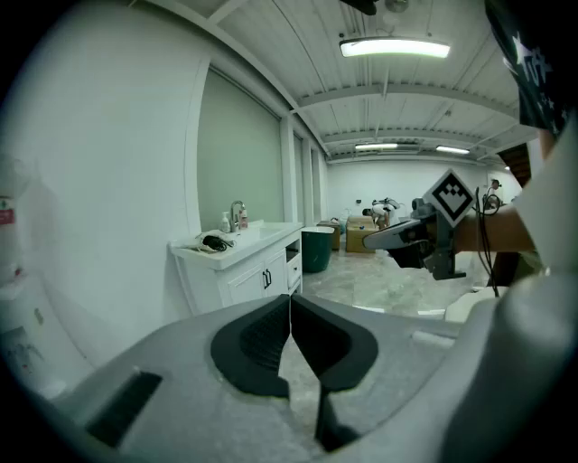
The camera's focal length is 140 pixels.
The z-distance from the camera to the surface at column 372, row 229 is 2.56 m.
From where the picture was taken, the surface at column 302, row 222 is about 3.36 m away.
The range from the camera to the surface at column 352, row 161 is 4.62 m.
The z-distance from the camera to the surface at column 263, row 156 is 1.82 m.
